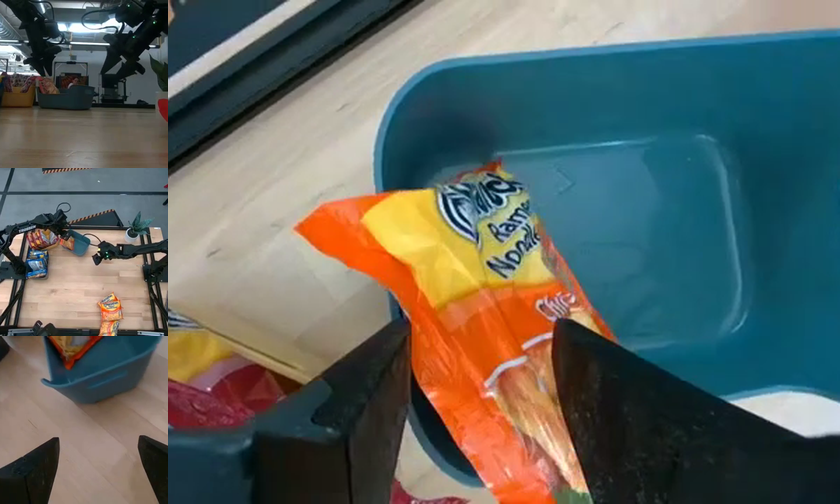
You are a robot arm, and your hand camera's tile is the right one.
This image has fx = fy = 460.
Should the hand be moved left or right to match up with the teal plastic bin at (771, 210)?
right
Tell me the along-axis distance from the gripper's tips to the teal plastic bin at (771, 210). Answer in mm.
129 millimeters
